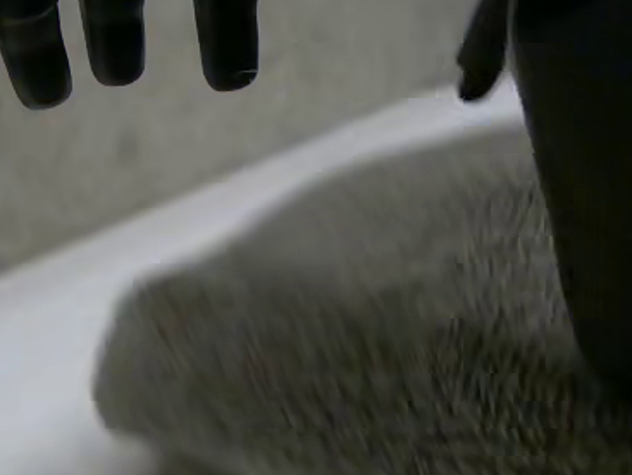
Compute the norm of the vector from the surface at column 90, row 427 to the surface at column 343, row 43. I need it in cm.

63.5

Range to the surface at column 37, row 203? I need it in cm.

63.7

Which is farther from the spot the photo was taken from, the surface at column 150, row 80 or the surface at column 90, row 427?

surface at column 150, row 80

